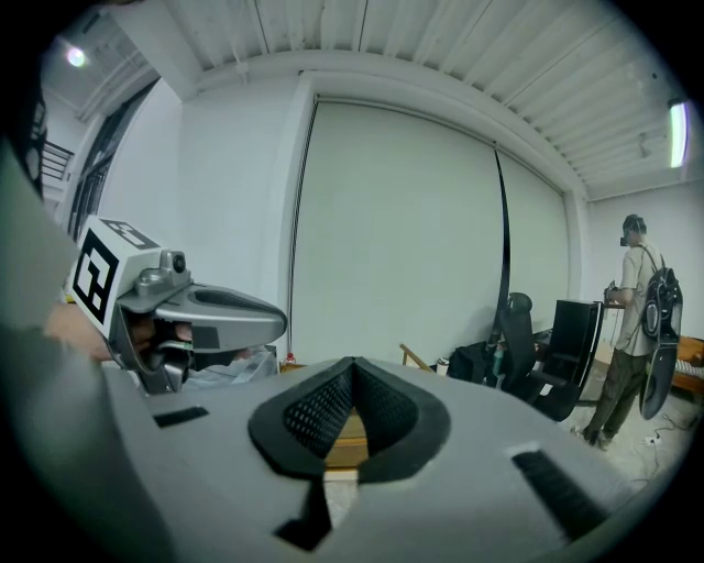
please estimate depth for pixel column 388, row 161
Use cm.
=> about 100.9cm
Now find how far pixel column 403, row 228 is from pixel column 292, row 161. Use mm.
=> about 785mm
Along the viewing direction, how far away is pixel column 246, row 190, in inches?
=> about 29.4in
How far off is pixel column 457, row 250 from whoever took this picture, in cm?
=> about 111.2cm
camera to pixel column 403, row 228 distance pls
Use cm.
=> about 103.9cm
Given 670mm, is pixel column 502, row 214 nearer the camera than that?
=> no
